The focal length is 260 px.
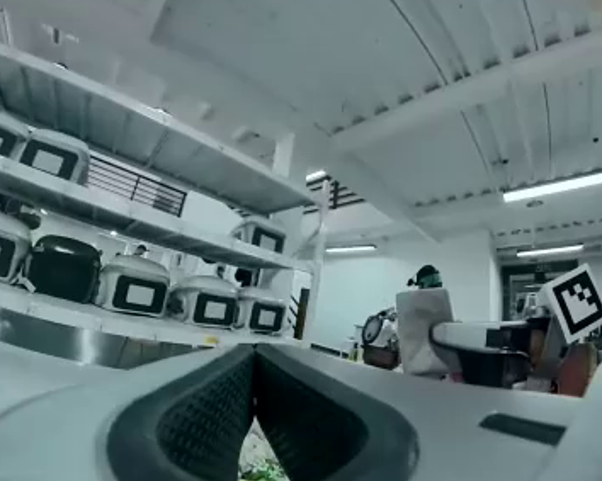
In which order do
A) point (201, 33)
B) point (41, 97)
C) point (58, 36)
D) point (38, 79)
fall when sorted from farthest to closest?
point (58, 36) > point (201, 33) > point (41, 97) > point (38, 79)

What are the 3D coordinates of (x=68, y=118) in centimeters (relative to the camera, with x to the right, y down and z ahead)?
(-116.5, -62.2, 88.0)

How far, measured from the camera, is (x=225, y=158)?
47.84 inches

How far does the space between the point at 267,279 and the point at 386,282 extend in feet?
11.811

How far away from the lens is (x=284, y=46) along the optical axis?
156.7cm

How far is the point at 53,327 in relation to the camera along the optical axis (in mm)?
2237

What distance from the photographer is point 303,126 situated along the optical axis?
2308 millimetres

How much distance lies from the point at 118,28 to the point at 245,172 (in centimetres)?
145.1

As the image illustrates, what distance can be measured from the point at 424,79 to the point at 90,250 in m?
2.431

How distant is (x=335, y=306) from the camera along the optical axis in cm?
530.7

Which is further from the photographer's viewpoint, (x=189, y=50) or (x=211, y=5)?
(x=189, y=50)

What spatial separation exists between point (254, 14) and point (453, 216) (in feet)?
11.718

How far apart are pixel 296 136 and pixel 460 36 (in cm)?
150.4

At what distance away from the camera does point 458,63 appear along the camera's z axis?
4.955ft

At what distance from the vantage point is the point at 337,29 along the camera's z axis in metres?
1.407

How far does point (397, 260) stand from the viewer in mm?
4889

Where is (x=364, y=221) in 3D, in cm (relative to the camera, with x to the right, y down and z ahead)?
(113.0, -32.0, 453.8)

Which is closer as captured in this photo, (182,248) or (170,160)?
(170,160)

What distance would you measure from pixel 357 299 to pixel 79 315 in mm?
4897

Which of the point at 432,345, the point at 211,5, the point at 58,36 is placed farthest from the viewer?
the point at 58,36

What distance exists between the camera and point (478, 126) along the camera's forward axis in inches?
80.63

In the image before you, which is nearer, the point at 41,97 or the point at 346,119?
the point at 41,97

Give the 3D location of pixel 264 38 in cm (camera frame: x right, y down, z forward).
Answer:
(-20.7, -144.7, 149.8)
